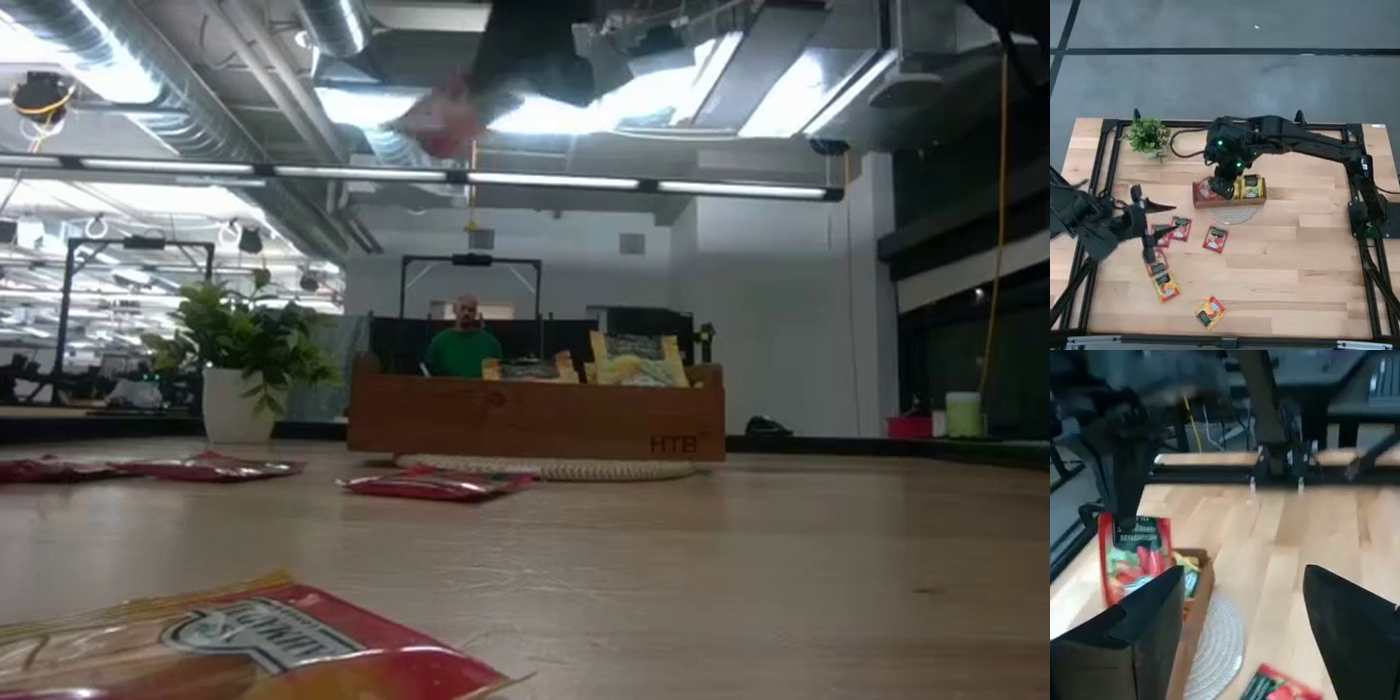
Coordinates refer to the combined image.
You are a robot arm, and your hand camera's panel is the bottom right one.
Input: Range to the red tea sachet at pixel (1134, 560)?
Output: about 22.5 cm
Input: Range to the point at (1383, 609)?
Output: about 7.5 cm
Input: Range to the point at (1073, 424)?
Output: about 21.2 cm
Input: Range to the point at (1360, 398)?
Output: about 88.9 cm
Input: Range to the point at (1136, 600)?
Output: about 7.9 cm
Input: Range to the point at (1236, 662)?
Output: about 38.7 cm
